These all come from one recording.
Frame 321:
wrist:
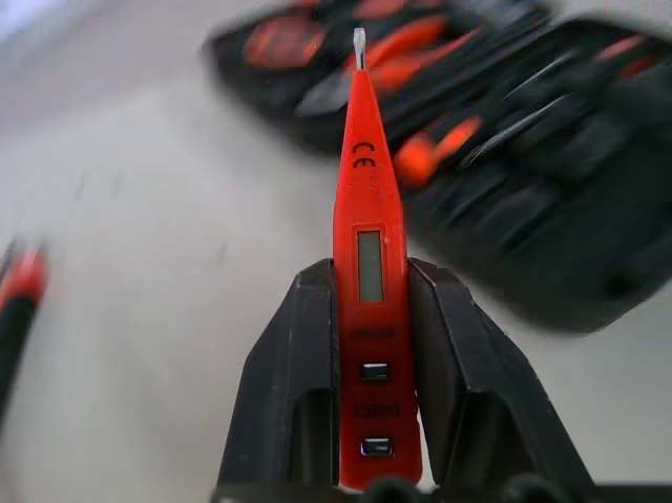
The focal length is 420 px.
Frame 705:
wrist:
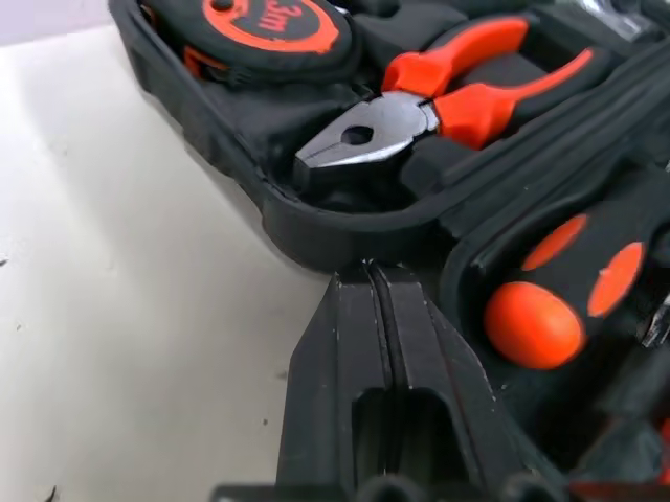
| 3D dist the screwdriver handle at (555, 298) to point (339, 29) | 10.6 centimetres |
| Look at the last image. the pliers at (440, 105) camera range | 12.3 centimetres |
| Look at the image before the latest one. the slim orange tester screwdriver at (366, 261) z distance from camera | 8.6 centimetres |
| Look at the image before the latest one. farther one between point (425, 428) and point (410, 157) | Point (410, 157) |
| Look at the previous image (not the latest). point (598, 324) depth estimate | 14.5 centimetres |
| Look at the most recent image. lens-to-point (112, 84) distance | 14.7 centimetres |
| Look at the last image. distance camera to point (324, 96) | 12.5 centimetres |
